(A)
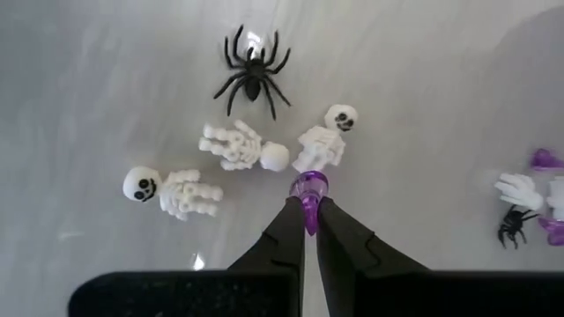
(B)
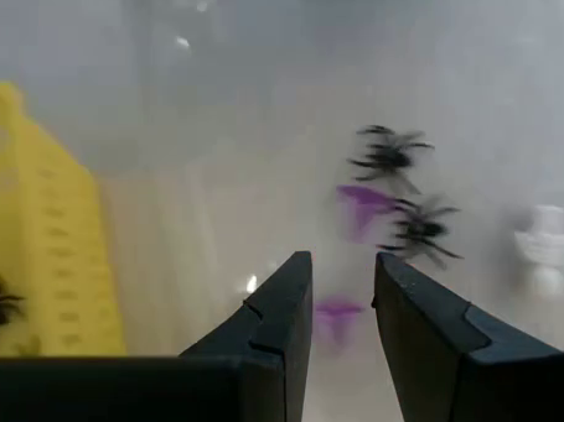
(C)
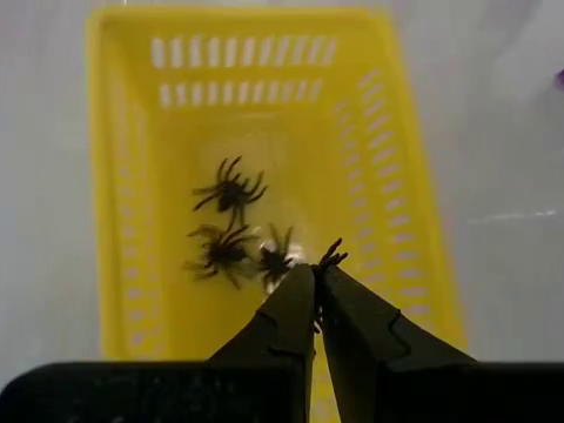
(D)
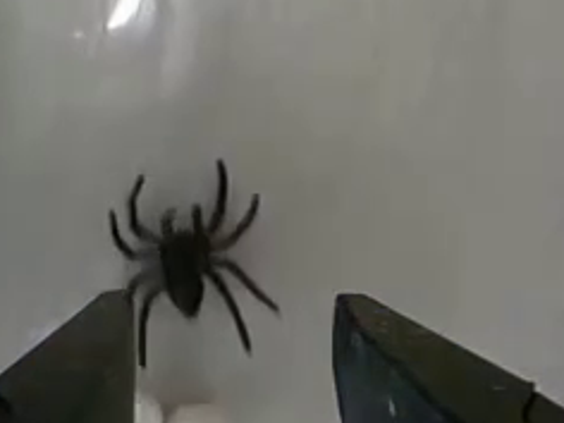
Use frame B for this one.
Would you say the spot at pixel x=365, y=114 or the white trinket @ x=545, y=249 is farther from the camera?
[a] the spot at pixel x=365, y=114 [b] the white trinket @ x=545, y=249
[a]
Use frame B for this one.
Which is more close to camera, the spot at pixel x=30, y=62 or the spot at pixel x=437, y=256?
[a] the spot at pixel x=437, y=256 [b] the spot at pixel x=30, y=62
[a]
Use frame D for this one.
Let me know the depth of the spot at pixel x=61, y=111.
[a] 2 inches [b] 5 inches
[b]
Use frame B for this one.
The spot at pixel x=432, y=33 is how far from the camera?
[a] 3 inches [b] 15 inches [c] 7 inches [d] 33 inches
[c]
